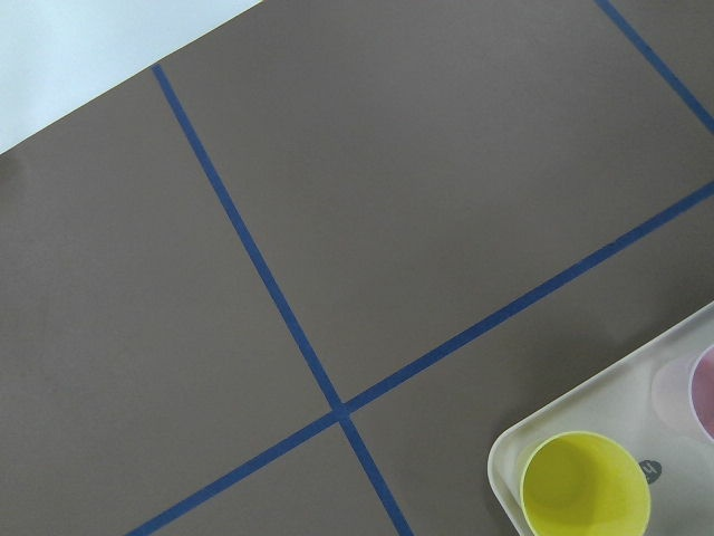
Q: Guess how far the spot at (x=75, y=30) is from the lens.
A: The spot at (x=75, y=30) sits about 67.0 cm away.
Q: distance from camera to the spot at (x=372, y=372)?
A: That's 43.1 cm.
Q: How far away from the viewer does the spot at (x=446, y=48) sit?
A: 49.5 cm or so.
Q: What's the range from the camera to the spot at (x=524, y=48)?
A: Roughly 48.6 cm.
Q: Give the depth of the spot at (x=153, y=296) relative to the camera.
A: Maybe 47.0 cm.
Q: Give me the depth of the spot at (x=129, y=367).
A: Approximately 45.7 cm.
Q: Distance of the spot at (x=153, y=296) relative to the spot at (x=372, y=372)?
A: Roughly 21.0 cm.
